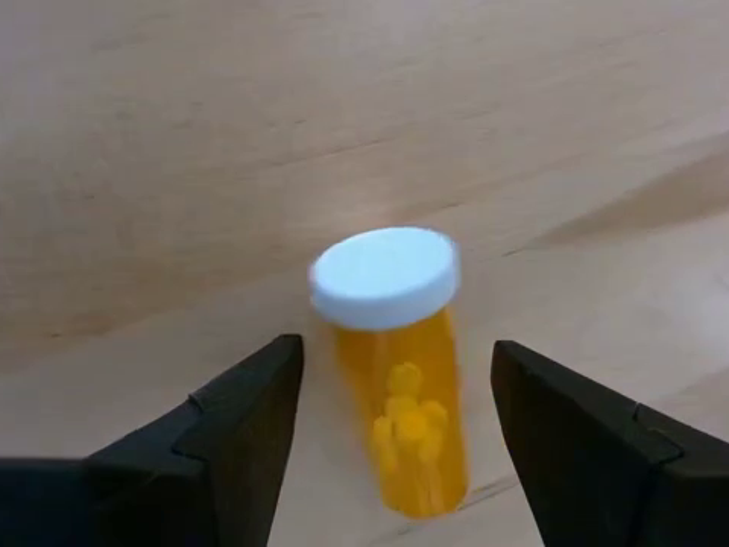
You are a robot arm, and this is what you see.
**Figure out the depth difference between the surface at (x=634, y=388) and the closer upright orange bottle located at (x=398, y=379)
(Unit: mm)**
41

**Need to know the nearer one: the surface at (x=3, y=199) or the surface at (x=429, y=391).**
surface at (x=3, y=199)

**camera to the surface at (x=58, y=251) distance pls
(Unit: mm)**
87

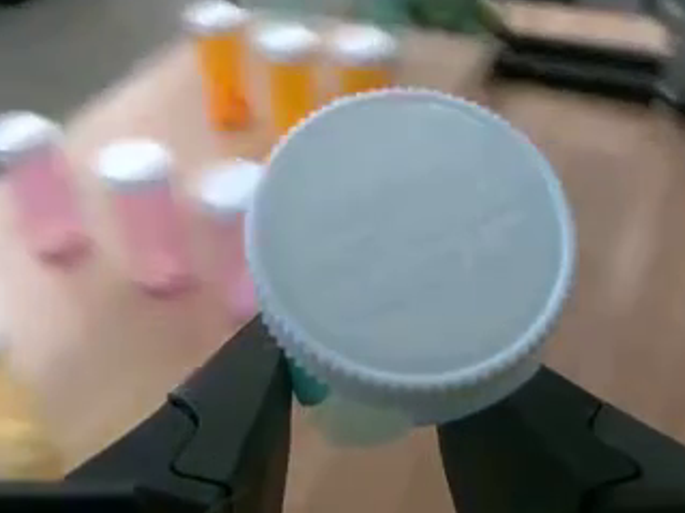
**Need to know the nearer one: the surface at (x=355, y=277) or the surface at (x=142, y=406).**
surface at (x=355, y=277)

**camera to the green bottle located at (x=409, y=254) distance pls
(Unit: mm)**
62

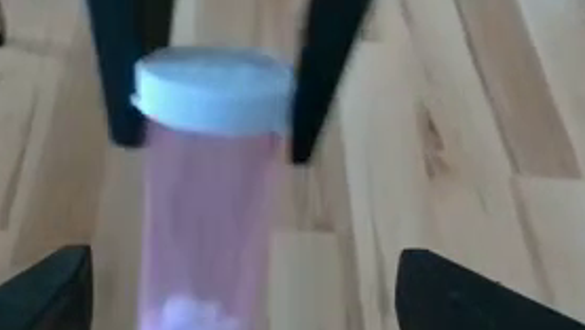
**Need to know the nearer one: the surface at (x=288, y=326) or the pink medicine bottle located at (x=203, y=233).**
pink medicine bottle located at (x=203, y=233)

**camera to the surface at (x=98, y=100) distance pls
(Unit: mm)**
387

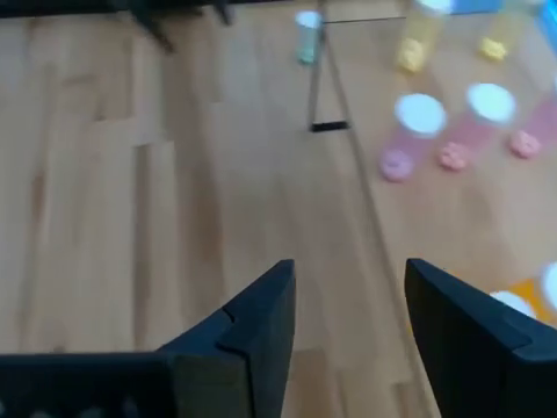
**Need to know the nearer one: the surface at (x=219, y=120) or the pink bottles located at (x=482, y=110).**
pink bottles located at (x=482, y=110)

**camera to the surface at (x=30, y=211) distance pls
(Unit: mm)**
408

